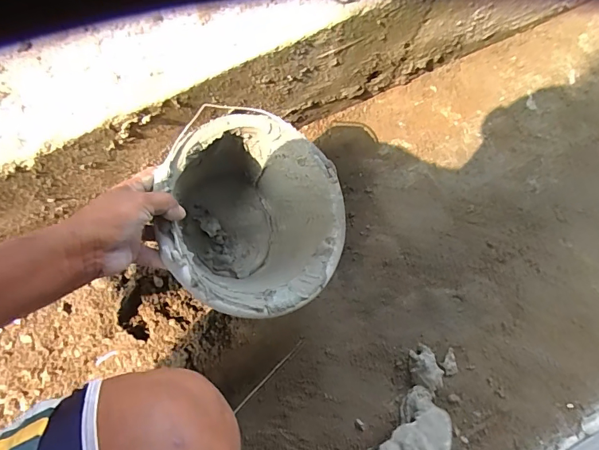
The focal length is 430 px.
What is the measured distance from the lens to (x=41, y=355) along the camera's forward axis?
2.169 ft

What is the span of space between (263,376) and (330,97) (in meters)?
0.48

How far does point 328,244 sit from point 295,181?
11.5cm

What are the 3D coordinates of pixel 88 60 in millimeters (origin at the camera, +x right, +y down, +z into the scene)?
(-289, -225, 582)

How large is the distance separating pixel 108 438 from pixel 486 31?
865 millimetres

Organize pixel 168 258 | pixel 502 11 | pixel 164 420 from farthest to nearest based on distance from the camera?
1. pixel 502 11
2. pixel 168 258
3. pixel 164 420

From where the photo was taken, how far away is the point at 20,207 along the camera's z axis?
0.62m

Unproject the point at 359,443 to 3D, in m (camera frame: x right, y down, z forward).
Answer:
(0.085, 0.309, 0.602)

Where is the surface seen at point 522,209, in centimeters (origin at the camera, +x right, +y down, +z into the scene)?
(38.6, -2.6, 73.6)

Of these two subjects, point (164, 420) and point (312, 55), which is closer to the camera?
point (164, 420)

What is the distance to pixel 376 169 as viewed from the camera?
769mm

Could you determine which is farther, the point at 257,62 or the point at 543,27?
the point at 543,27

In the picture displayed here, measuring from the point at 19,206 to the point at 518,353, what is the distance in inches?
30.36

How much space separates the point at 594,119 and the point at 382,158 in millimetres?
410

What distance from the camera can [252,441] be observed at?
2.001 feet

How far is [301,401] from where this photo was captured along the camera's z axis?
631 millimetres

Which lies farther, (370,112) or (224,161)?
(370,112)

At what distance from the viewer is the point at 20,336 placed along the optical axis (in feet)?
2.20

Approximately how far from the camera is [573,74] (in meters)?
0.84

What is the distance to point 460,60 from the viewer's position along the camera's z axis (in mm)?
843

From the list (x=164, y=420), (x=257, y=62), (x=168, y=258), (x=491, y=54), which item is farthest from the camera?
(x=491, y=54)

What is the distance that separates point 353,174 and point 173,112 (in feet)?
1.09

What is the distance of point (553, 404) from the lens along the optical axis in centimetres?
62.6
